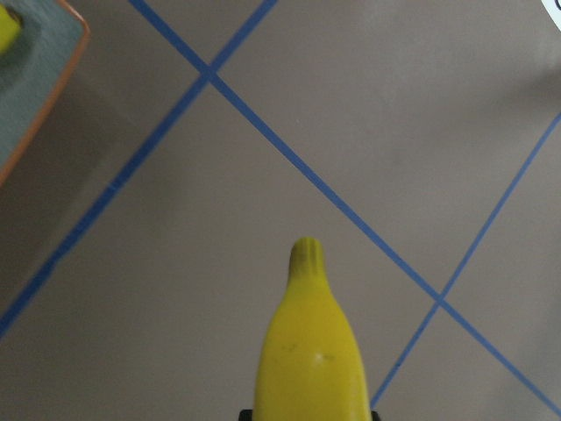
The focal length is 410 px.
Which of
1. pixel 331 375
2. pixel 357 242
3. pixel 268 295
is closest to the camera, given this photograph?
pixel 331 375

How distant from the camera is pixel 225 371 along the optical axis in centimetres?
43.3

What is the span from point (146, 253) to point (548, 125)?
1.871 feet

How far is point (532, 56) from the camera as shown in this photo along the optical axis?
0.55 metres

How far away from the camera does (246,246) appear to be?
16.68 inches

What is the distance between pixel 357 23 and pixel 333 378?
0.41m

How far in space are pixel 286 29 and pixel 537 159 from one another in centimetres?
41.7

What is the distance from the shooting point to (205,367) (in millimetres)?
424

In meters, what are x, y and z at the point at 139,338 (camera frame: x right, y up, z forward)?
(-0.136, -0.122, 0.393)

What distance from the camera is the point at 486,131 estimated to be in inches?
21.06

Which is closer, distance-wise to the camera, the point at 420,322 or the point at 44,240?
the point at 44,240

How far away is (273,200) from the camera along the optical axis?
0.43 m

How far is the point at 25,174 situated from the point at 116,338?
167 mm

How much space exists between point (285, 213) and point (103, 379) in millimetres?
239

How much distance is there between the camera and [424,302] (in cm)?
53.3

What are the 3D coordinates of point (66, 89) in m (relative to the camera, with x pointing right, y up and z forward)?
(-0.180, 0.102, 0.340)

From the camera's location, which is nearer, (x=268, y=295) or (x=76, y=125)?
(x=76, y=125)

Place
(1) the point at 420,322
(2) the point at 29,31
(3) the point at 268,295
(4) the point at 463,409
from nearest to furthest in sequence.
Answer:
(2) the point at 29,31 → (3) the point at 268,295 → (1) the point at 420,322 → (4) the point at 463,409

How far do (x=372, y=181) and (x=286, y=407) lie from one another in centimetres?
37.6

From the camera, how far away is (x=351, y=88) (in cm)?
44.7

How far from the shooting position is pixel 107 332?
38.0cm

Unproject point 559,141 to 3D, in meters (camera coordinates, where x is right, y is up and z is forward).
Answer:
(0.411, 0.104, 0.596)

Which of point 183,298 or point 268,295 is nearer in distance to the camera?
point 183,298
